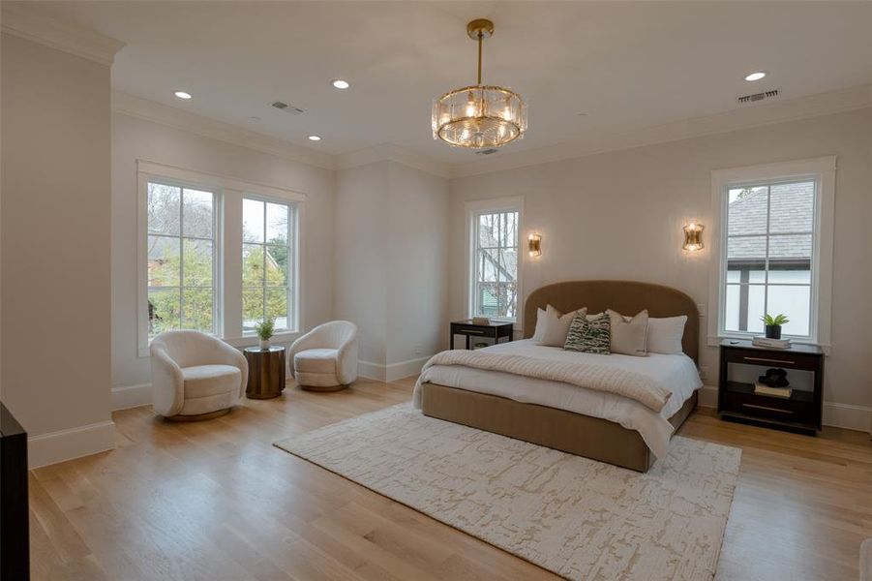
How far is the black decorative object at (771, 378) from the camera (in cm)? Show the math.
Opposite edges: (757, 380), (788, 380)
True span ≈ 29.0 cm
Span in pixels = 788 - 757 = 31 px
Focal length ≈ 450 px
Depth = focal length × true span / span in pixels = 450 × 29.0 / 31 = 421.0 cm
